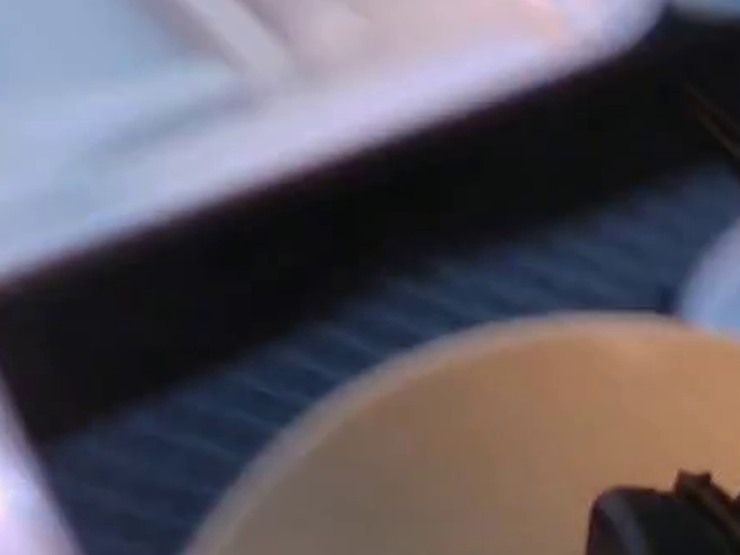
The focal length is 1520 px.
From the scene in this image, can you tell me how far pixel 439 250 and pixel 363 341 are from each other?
0.116 ft

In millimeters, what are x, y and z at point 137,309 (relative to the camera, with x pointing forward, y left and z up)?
(378, 58, -8)

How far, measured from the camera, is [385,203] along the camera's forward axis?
412 millimetres

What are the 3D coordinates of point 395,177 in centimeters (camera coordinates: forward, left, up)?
(41.7, -0.7, 2.7)

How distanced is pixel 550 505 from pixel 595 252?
0.090m

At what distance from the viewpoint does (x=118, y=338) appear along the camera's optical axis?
1.226 feet

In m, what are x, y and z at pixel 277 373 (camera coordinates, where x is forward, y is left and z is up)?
(0.384, 0.023, -0.024)

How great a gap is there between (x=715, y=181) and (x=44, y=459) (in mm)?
208

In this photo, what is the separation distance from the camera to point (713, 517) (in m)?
0.114

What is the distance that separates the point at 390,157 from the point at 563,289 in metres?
0.058

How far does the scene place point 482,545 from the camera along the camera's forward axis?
0.358 m

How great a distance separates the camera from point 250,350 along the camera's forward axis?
0.384m

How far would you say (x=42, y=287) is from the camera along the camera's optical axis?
0.372 meters

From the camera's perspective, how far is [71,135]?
1.251 ft

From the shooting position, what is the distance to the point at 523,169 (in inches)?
16.94

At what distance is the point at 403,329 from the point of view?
399mm
